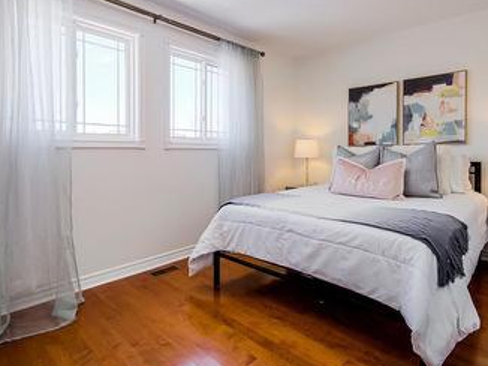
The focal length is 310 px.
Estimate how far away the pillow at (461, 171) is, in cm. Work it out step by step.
Endpoints: (459, 154), (462, 192)
Actual size ≈ 34.2 cm
Apparent size = √((462 − 459)² + (192 − 154)²) = 38 px
Distance from the camera = focal length × actual size ÷ apparent size = 310 × 34.2 ÷ 38 = 279.0 cm
